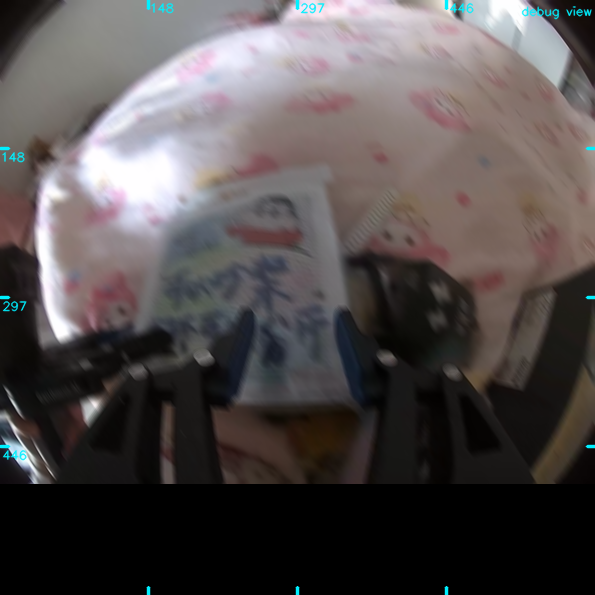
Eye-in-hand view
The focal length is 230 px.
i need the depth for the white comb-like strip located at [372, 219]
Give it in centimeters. Maybe 19.2 cm.
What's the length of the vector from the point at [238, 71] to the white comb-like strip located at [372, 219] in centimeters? 33.3 cm or so.
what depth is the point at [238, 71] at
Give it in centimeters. The camera is 28.4 cm from the point at [238, 71].
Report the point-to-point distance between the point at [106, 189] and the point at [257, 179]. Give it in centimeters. It's about 22.2 cm.
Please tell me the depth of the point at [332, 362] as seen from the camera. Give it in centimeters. It's roughly 11.9 cm from the lens.
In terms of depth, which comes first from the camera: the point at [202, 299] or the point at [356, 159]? That's the point at [202, 299].
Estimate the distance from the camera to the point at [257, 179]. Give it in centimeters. The depth is 20.4 cm.
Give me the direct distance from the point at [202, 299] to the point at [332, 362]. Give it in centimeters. Somewhere around 9.7 cm.
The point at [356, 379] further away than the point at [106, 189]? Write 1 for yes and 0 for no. 0
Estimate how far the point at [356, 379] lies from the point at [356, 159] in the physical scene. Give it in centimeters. I'd say 19.6 cm.
